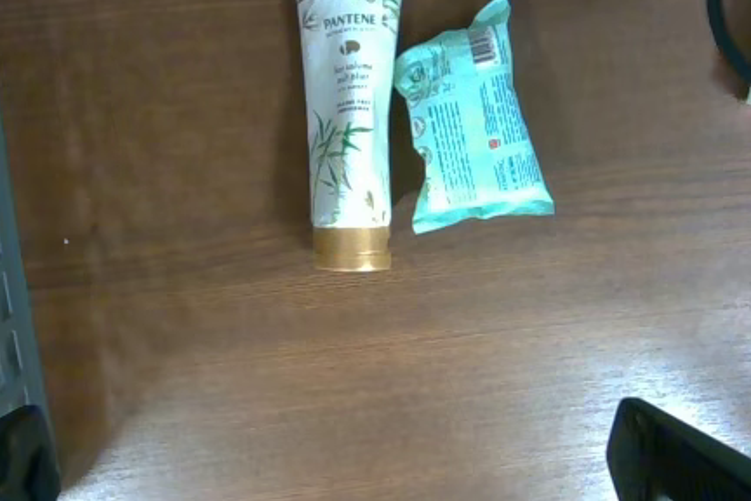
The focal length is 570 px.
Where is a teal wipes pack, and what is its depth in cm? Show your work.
Location: (482, 183)
Opposite edges: (457, 31), (483, 217)
Size in the image = √((483 - 457)² + (217 - 31)²) = 188 px
Physical size ≈ 11.0 cm
Distance from the camera = focal length · physical size / size in the image = 570 · 11.0 / 188 = 33.4 cm
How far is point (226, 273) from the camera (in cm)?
38.0
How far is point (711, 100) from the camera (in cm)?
36.4
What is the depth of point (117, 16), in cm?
35.4
